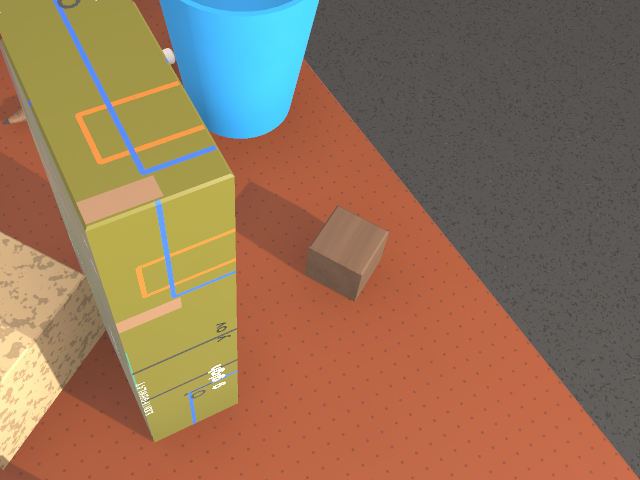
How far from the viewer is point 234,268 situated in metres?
0.253

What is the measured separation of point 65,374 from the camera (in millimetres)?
356

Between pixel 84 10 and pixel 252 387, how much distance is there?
0.198 m

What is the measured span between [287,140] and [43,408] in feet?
0.652

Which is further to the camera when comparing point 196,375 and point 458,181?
point 458,181

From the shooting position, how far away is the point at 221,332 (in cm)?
28.9

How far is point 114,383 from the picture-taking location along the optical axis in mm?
365

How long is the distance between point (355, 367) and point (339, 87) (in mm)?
1054

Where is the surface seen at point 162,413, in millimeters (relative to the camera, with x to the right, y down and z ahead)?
(-67, 74, 327)

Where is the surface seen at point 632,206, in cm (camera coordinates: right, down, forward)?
(52.6, -5.6, 129.5)

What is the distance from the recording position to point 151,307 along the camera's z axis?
0.246 meters

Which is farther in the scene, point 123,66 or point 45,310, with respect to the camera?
point 45,310

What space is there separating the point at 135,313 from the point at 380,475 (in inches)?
6.40

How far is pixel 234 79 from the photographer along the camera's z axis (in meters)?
0.395

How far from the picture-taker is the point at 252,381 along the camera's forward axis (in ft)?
1.218

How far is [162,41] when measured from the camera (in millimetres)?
482

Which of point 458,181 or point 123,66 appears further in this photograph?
point 458,181
